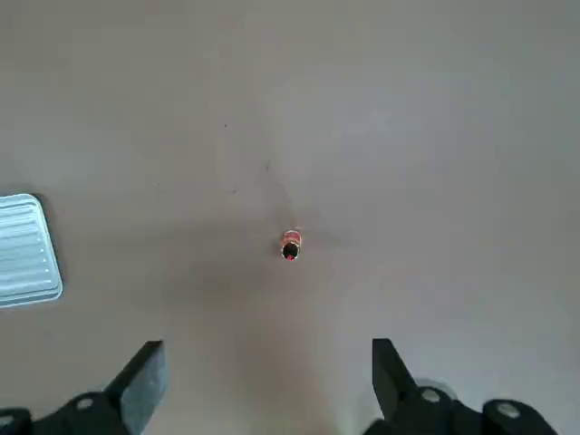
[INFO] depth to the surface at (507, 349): 63.8 centimeters
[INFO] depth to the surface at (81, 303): 65.6 centimeters
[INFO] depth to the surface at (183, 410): 68.2 centimeters
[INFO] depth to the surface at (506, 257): 61.2 centimeters
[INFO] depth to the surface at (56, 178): 62.2 centimeters
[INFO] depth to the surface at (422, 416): 8.7 centimeters
